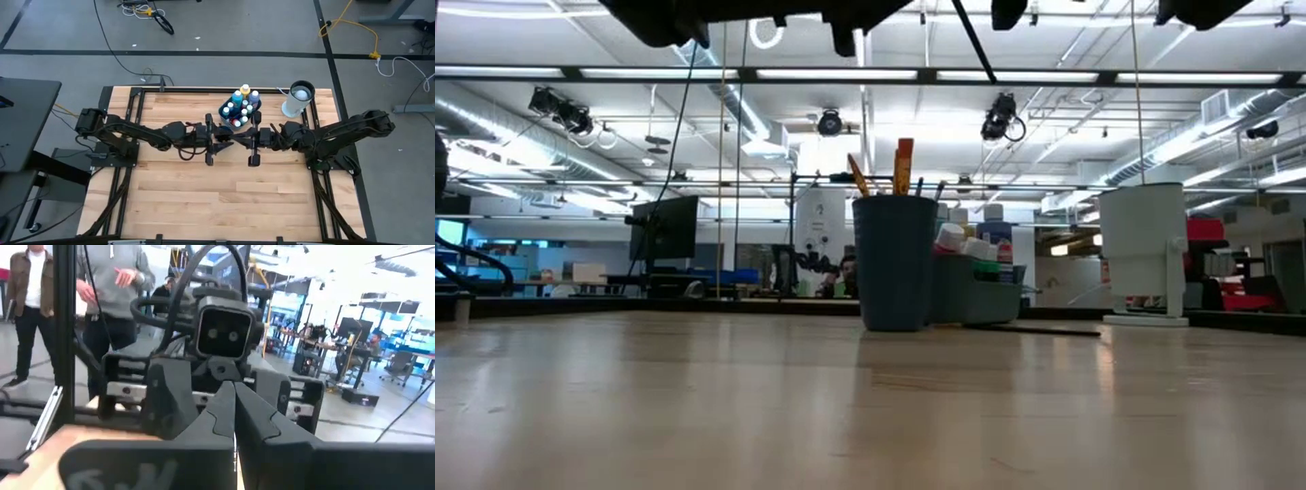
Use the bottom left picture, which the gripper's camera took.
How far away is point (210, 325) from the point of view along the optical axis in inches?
7.28

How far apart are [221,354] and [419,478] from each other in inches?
6.45

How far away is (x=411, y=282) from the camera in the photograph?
4.411 m

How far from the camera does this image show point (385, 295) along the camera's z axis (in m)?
4.596

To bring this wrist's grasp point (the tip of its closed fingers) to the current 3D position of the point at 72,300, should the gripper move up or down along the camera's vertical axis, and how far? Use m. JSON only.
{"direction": "up", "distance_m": 0.175}

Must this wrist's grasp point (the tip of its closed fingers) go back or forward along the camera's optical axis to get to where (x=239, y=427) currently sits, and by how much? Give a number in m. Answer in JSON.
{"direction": "back", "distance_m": 0.024}

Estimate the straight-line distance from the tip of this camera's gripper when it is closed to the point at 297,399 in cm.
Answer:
10.5

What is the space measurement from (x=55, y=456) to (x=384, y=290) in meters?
5.960

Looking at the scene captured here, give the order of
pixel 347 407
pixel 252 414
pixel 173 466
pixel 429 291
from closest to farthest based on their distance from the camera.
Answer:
pixel 173 466 < pixel 252 414 < pixel 347 407 < pixel 429 291

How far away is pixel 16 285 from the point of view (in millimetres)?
1946

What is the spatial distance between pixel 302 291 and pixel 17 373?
5289 millimetres

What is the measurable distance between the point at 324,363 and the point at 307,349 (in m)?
0.483

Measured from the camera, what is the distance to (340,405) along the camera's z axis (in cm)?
356.1

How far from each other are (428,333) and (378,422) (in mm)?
2832

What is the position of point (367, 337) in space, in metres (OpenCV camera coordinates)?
(2.706, -0.560, 3.888)

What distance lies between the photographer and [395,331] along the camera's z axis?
466.9cm

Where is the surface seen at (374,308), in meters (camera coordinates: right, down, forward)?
(3.434, -1.314, 4.717)

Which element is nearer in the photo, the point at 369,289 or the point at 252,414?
the point at 252,414

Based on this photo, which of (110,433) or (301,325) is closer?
(110,433)

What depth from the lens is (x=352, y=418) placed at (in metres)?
3.130

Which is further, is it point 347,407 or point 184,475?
point 347,407

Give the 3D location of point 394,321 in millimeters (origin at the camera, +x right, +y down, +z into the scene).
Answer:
(3804, -1004, 4644)

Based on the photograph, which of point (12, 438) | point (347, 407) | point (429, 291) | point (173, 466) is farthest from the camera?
point (429, 291)

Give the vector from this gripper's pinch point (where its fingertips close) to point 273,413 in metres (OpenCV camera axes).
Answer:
(0.008, -0.004, -0.037)

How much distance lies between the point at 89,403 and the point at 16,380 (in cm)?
244.2

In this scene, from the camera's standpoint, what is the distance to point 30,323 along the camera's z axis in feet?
6.938

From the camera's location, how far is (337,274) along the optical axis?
4.669m
